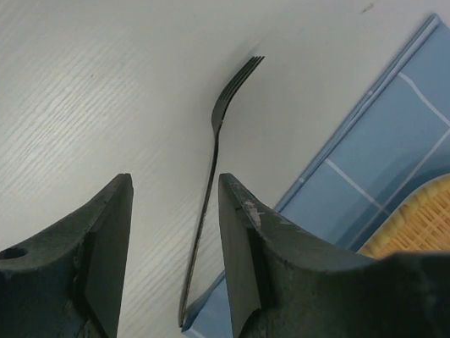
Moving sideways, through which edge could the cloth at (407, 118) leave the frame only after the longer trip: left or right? left
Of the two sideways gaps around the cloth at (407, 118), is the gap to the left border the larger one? yes
